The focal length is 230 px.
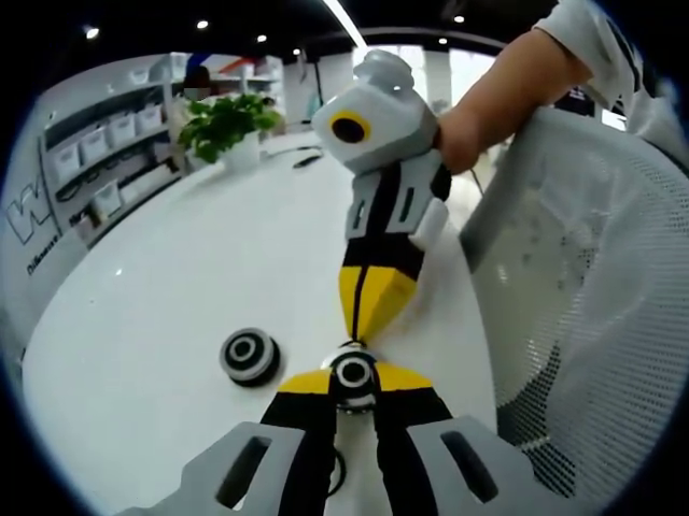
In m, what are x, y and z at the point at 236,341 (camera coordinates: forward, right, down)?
(0.143, -0.081, 0.056)

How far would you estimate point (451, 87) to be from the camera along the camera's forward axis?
3.44 meters

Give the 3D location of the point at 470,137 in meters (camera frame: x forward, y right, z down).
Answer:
(0.155, 0.104, -0.109)

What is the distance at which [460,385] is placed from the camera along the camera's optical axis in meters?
0.12

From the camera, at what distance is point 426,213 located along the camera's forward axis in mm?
124

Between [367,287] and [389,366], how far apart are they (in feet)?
0.16

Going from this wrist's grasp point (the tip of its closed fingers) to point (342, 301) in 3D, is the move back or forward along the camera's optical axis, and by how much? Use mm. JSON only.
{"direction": "forward", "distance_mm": 36}

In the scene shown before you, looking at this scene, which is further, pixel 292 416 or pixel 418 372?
pixel 418 372

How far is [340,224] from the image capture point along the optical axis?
0.30m

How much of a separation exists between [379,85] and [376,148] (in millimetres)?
45

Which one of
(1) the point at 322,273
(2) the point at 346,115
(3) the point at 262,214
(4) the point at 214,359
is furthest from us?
(3) the point at 262,214

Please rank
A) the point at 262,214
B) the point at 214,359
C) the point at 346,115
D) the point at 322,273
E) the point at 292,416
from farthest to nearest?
the point at 262,214, the point at 322,273, the point at 214,359, the point at 346,115, the point at 292,416

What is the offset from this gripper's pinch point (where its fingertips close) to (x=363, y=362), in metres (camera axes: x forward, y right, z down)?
(0.011, 0.004, 0.001)

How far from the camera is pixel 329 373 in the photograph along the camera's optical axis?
0.339 ft

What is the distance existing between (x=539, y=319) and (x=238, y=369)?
9.26 inches

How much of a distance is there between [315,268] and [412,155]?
143 mm

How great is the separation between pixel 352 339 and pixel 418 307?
0.07 meters

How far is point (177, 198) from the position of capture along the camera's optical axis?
0.60 meters

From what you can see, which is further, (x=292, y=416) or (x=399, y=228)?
(x=399, y=228)

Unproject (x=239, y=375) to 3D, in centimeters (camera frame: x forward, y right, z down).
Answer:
(12.5, -7.3, 7.4)

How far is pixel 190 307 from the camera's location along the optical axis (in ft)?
0.65

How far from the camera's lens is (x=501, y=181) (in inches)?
7.96

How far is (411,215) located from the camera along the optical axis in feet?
0.42

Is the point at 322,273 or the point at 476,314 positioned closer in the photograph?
the point at 476,314

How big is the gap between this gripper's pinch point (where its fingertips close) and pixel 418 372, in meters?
0.05

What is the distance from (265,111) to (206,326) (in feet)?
2.38

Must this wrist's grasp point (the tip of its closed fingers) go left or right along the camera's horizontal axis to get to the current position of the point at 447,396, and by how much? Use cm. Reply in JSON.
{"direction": "right", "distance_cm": 5.9}
